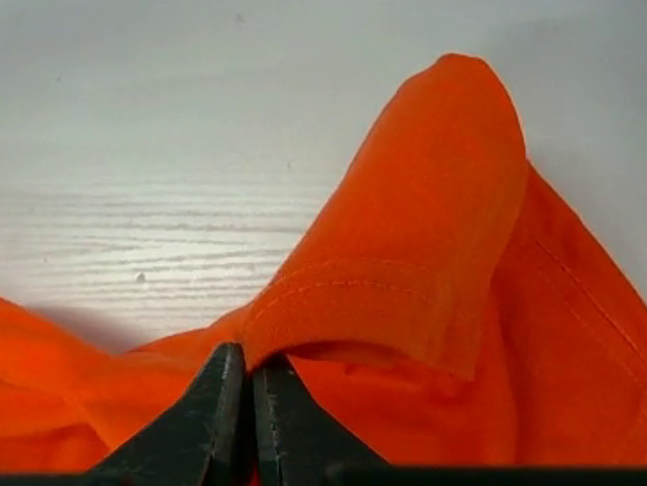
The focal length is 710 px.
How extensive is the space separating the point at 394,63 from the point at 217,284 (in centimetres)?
12.5

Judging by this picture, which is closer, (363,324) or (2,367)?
(363,324)

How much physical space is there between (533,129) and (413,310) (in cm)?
17.2

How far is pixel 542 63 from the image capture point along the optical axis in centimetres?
30.3

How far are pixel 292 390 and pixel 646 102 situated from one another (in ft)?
0.775

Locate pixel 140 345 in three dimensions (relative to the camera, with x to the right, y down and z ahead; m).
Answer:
(-0.084, 0.047, 0.314)

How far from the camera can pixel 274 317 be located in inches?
5.80

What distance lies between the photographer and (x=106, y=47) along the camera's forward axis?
35.1cm

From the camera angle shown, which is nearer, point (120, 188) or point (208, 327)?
point (208, 327)

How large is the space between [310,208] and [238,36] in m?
0.093

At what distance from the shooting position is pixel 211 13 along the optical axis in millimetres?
342

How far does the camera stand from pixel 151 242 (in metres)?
0.325

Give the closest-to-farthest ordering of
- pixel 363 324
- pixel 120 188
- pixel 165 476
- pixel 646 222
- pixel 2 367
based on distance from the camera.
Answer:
pixel 165 476 → pixel 363 324 → pixel 646 222 → pixel 2 367 → pixel 120 188

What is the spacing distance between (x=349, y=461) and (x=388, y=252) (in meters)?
0.073

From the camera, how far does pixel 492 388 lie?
25.5cm

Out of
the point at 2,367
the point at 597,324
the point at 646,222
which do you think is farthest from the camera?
the point at 2,367

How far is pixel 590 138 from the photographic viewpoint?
0.962 feet

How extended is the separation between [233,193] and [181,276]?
0.044 metres

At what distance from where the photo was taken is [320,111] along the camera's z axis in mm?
319

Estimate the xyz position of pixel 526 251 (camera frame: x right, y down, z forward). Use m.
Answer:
(0.073, 0.003, 0.266)

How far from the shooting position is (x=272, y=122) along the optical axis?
1.061 feet

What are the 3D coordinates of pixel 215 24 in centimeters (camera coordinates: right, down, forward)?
(-5.3, -10.6, 34.0)

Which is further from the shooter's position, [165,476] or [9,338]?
[9,338]
